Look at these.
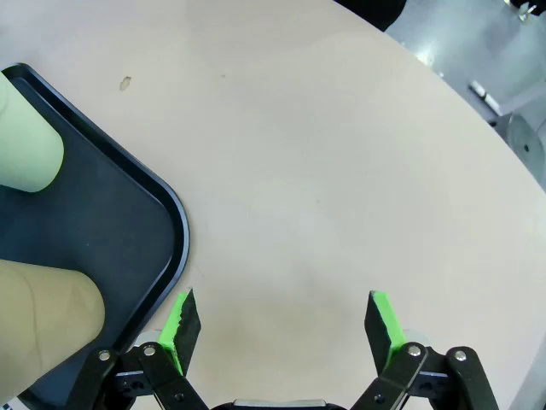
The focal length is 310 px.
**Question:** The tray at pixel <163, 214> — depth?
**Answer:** 9.5 in.

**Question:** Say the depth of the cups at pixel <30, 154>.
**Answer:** I'd estimate 7.3 in.

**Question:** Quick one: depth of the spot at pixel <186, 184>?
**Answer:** Looks like 9.9 in.

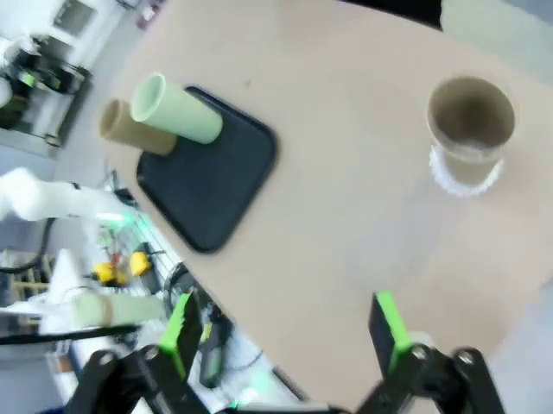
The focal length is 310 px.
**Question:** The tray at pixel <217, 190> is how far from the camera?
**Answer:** Approximately 22.0 in.

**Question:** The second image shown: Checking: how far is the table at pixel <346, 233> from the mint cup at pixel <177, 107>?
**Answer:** Looks like 13.0 in.

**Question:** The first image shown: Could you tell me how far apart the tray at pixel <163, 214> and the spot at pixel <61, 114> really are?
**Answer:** About 6.1 in apart.

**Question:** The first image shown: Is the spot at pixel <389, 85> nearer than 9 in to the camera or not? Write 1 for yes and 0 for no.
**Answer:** 0

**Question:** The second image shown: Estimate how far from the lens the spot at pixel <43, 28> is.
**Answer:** Around 97.9 in.

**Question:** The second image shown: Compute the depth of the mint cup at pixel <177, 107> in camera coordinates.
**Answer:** 18.5 in.

